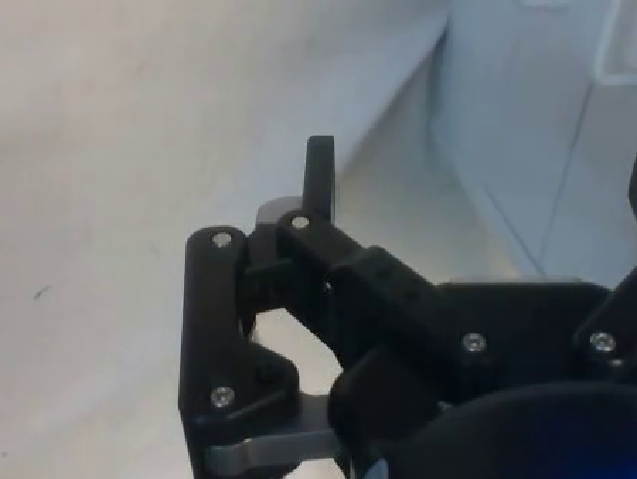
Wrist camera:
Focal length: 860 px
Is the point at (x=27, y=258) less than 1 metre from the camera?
yes
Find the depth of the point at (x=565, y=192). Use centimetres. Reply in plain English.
In camera coordinates, the point at (x=565, y=192) has a depth of 40.0 centimetres.
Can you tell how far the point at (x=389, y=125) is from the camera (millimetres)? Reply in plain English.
From the lens, the point at (x=389, y=125) is about 557 millimetres away.
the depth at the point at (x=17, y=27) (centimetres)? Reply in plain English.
From the viewpoint of this photo, the point at (x=17, y=27) is 48.1 centimetres away.
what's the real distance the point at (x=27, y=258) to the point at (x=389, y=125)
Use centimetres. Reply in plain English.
distance from the point at (x=27, y=258) to the point at (x=389, y=125) is roughly 24.9 centimetres
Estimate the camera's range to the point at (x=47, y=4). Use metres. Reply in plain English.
The estimated depth of the point at (x=47, y=4) from the camera is 0.478 metres.
